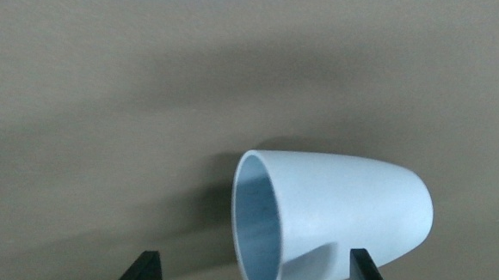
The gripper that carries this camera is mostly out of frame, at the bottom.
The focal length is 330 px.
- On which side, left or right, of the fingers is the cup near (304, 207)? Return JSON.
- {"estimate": "right"}
